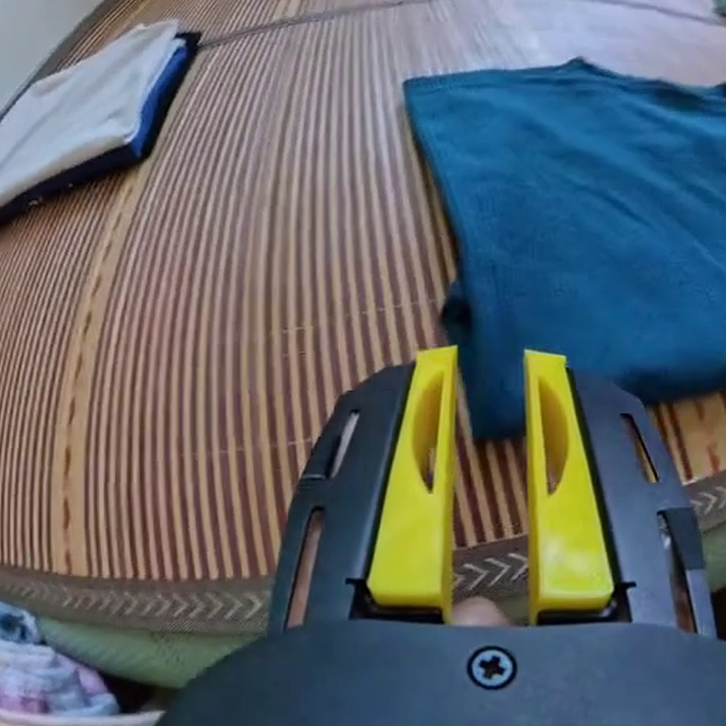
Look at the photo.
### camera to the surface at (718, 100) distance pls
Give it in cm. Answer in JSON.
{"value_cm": 39.1}

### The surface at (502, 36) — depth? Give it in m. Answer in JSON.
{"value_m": 0.532}

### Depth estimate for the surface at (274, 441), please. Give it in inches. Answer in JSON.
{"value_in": 13.7}

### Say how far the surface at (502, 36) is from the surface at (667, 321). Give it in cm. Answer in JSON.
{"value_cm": 58.5}

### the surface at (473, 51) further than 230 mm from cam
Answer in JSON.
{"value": true}

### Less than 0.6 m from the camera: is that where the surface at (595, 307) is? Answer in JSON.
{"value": true}

